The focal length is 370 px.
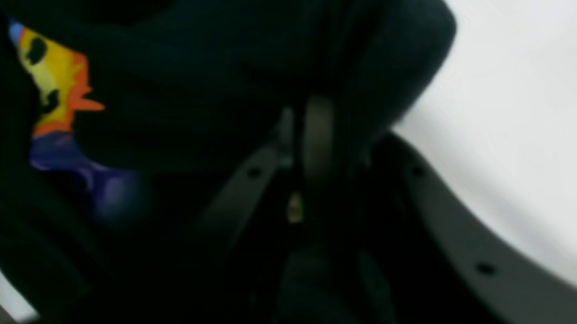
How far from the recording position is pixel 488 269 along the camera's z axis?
5.5cm

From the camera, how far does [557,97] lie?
0.463ft

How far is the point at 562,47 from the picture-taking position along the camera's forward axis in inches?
5.36

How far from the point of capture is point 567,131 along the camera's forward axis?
5.59 inches

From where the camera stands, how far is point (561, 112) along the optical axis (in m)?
0.14
